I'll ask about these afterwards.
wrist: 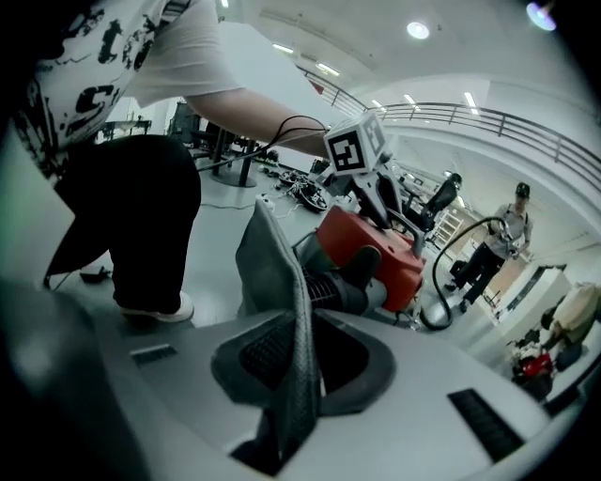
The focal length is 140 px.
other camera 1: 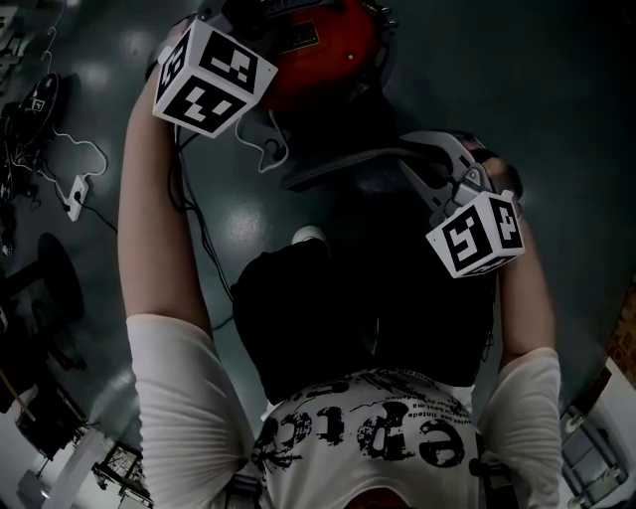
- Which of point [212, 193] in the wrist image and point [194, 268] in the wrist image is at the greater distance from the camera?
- point [212, 193] in the wrist image
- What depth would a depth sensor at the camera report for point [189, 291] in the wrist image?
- 41.3 cm
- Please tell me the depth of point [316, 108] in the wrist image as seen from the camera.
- 324.3 cm
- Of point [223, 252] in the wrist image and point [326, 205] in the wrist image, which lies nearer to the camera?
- point [223, 252] in the wrist image
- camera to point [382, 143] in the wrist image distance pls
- 18.9 cm
